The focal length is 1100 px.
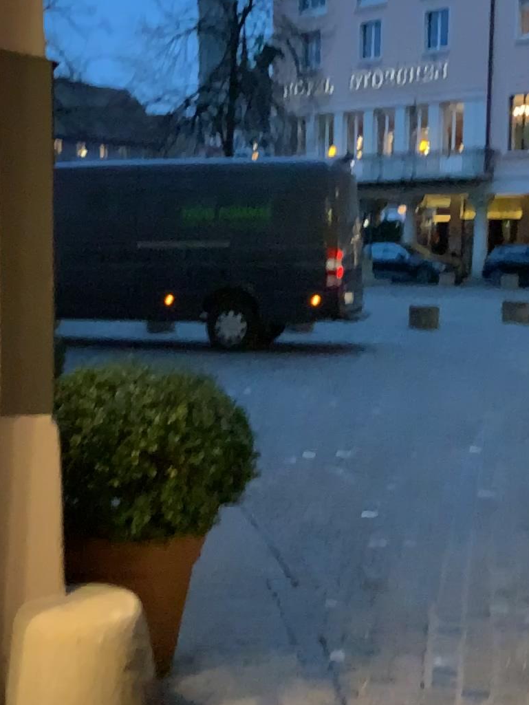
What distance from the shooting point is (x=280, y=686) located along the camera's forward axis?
3.58 metres

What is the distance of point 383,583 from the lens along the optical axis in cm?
463

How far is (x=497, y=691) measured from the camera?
11.7ft

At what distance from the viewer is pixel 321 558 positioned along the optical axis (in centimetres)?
495

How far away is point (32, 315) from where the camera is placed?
10.0 ft

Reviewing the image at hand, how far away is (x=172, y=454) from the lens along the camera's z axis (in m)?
3.39

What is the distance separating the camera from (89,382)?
137 inches

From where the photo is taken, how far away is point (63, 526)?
3.43 m

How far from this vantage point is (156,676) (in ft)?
10.3
